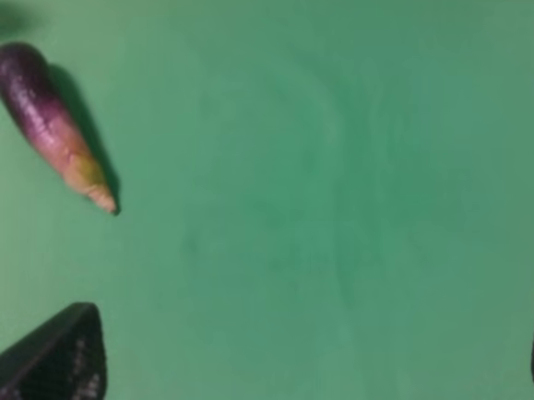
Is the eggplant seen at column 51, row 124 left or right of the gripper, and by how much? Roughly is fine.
Roughly 168 millimetres left.
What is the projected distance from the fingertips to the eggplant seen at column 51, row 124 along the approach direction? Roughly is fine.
Approx. 291 millimetres.
